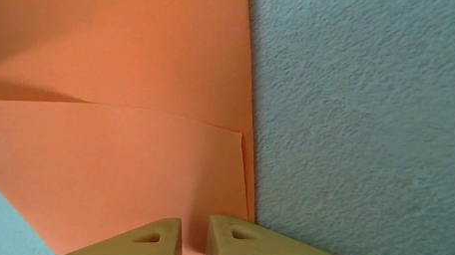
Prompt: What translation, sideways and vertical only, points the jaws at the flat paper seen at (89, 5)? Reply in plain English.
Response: 0.027 m to the left and 0.049 m up in the tool frame.

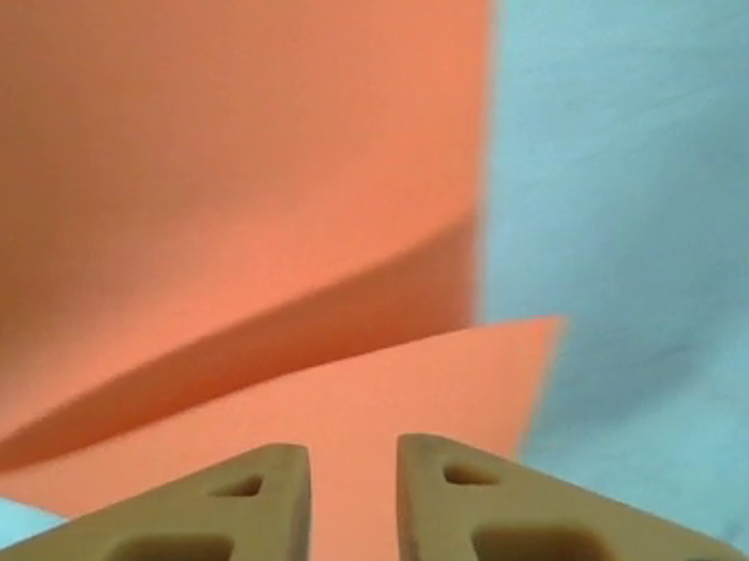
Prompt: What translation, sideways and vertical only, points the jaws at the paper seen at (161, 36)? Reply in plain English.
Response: 0.024 m to the left and 0.042 m up in the tool frame.

